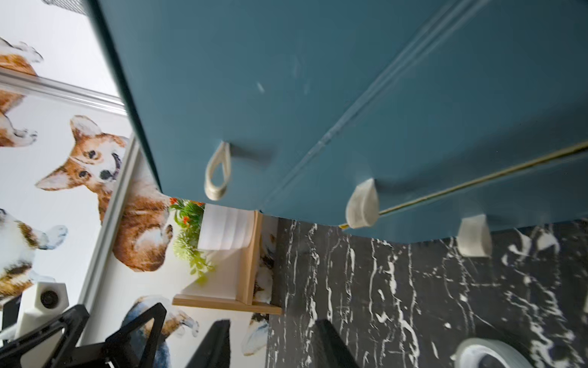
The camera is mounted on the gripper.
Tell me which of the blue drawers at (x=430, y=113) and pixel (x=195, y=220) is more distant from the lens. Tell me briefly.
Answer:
That would be pixel (x=195, y=220).
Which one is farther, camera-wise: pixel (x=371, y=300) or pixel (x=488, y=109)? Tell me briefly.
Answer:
Pixel (x=371, y=300) lies farther out.
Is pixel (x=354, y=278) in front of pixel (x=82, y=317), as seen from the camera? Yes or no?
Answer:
no
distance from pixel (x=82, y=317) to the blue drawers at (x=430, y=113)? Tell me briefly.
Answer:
Straight line: 10.8 inches.
